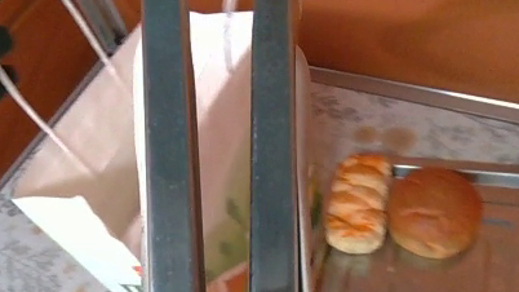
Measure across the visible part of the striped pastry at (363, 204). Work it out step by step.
Actual size ~ 5.6 cm
Edge pixels: (329, 201), (385, 206)
Size in the image = sqrt((385 - 329)**2 + (206 - 201)**2) = 56 px
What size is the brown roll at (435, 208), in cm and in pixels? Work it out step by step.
Actual size ~ 9.3 cm
Edge pixels: (435, 168), (435, 257)
Size in the image = 257 - 168 = 89 px
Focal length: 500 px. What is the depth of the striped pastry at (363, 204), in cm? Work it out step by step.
Depth = focal length * actual size / size in the image = 500 * 5.6 / 56 = 50.0 cm
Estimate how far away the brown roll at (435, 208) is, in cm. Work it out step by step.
Depth = focal length * actual size / size in the image = 500 * 9.3 / 89 = 52.2 cm
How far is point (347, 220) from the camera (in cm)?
51.3
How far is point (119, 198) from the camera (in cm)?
43.1
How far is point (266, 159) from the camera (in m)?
0.080
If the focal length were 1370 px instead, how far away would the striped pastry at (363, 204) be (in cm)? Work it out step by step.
Depth = focal length * actual size / size in the image = 1370 * 5.6 / 56 = 137.0 cm
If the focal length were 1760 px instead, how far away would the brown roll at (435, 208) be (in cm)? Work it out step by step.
Depth = focal length * actual size / size in the image = 1760 * 9.3 / 89 = 183.9 cm
